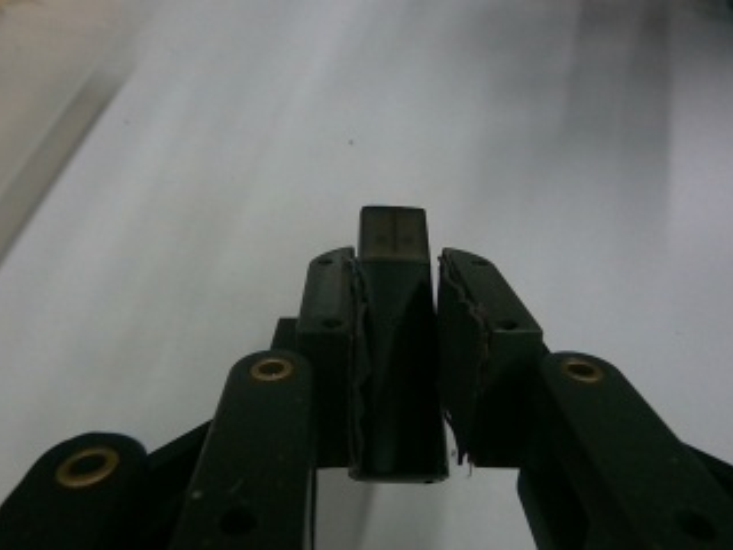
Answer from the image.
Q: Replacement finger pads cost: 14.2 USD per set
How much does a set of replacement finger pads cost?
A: A set of replacement finger pads costs 14.2 USD.
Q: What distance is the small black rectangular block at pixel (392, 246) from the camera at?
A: approximately 9.7 centimetres
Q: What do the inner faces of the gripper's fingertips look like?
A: They have a dark lining with rough, ragged edges.
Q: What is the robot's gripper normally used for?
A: It is normally used for grasping and moving objects.
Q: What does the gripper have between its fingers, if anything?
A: It has a dark, narrow rectangular object that looks like a USB stick with a see-through cap.
